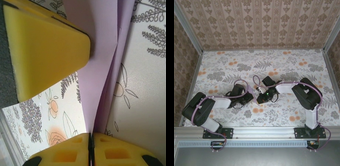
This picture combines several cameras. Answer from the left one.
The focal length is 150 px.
[request] Could you work out how far sideways the hand must move to line up with the lilac sheet at pixel <99, 69>? Reply in plain English.
[reply] Lining my fingers up with the lilac sheet at pixel <99, 69> takes a sideways move of 0.4 cm right.
